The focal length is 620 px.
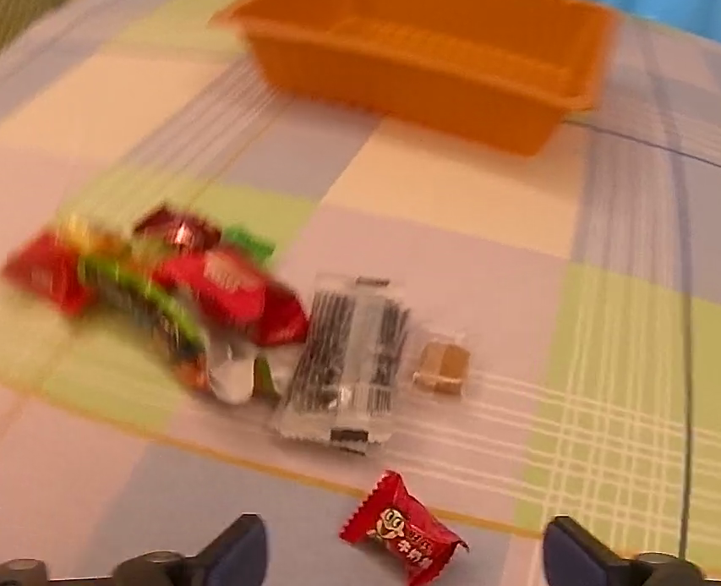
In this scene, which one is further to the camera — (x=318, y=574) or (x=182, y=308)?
(x=182, y=308)

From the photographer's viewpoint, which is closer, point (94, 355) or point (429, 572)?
point (429, 572)

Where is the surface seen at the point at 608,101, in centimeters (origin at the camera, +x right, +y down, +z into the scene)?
(20.8, -17.0, 50.0)

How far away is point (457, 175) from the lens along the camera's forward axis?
0.396 metres

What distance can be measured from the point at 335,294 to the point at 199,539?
12.1 cm

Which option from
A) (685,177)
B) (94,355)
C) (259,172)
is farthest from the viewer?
(685,177)

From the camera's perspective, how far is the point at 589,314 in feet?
1.024

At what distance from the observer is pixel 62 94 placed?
47.4 cm

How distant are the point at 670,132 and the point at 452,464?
1.238 ft

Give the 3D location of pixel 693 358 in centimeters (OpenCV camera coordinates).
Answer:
(17.0, 3.0, 29.3)

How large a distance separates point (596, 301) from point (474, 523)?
0.492ft

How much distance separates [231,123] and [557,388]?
11.45 inches

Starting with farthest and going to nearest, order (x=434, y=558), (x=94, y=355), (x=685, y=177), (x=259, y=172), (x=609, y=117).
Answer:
(x=609, y=117), (x=685, y=177), (x=259, y=172), (x=94, y=355), (x=434, y=558)

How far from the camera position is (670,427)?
0.261m

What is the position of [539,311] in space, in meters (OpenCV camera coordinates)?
(0.090, 0.008, 0.311)

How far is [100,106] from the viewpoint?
1.492ft

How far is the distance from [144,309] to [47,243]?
80 millimetres

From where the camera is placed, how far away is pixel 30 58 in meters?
0.532

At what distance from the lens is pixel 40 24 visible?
1.978ft

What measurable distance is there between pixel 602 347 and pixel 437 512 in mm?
125

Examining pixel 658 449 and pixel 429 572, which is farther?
pixel 658 449

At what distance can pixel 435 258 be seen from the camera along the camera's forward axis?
1.103 feet

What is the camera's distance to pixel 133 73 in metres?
0.496
